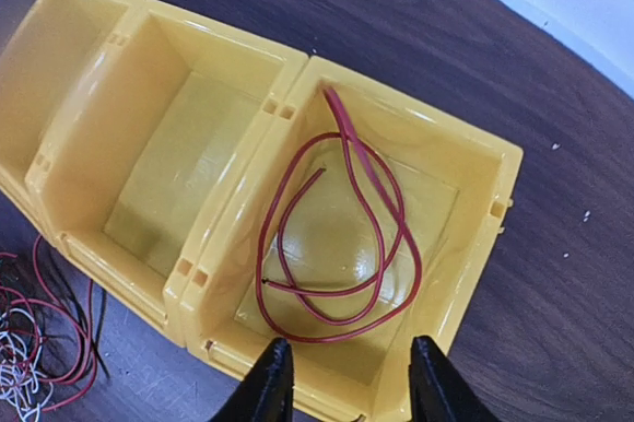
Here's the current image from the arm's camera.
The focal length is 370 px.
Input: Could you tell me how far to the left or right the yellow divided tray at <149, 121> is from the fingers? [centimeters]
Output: The left/right displacement of the yellow divided tray at <149, 121> relative to the tool tip is 14.7 centimeters left.
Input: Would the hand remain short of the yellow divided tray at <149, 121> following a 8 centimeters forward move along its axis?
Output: Yes.
